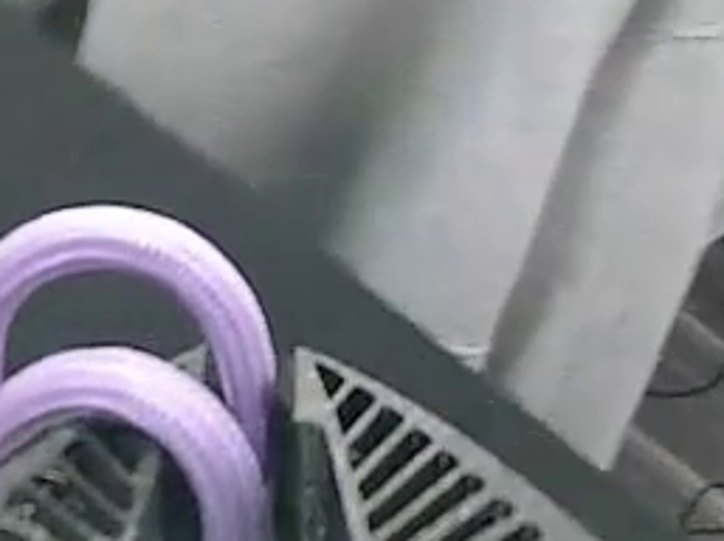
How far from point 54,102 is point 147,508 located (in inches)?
16.95

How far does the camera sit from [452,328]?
1.998 feet

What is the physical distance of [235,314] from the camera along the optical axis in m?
0.127

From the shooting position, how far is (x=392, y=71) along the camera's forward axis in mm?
585

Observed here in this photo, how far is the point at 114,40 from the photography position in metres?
0.596

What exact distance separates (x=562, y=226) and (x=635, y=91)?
7.3 cm

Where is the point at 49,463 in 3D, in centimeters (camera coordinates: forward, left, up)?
(11.2, 2.7, -1.7)

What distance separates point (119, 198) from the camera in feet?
1.636

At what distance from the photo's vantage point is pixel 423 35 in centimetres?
57.1

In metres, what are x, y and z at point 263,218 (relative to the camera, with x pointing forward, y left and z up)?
(0.518, 0.040, 0.021)

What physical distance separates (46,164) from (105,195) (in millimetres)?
26

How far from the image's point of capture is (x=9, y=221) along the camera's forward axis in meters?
0.475

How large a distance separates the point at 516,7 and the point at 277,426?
17.48 inches

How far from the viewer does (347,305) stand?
50.6 cm

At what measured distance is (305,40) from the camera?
580mm

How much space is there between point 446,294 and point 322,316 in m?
0.119

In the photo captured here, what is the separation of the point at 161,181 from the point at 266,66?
0.103 metres

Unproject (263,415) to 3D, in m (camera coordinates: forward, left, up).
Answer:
(0.127, 0.010, -0.014)
